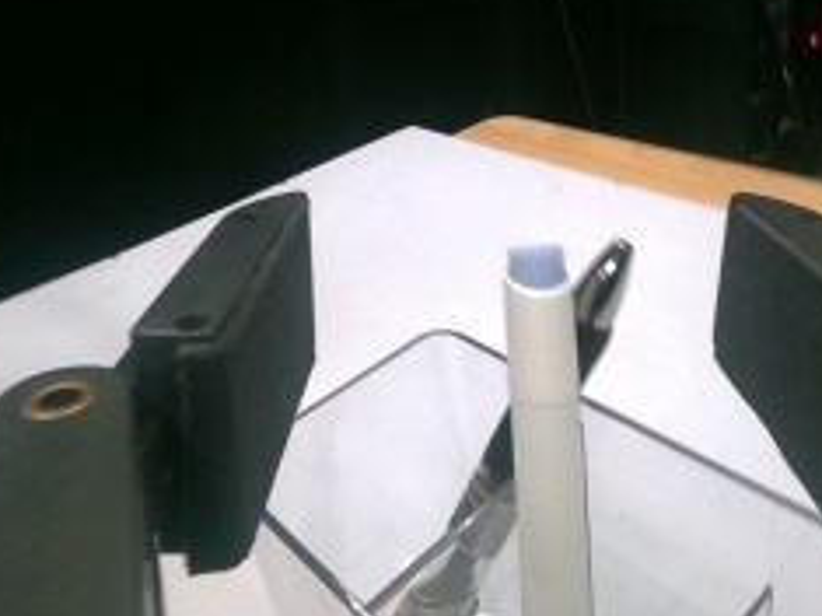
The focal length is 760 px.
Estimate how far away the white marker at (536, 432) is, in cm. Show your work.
Physical size ≈ 1.1 cm
Endpoints: (511, 434), (580, 430)
Size in the image = √((580 - 511)² + (434 - 430)²) = 69 px
Distance = focal length · physical size / size in the image = 760 · 1.1 / 69 = 12.1 cm
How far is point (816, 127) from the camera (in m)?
2.016
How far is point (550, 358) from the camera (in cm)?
12.0
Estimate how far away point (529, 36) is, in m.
1.532
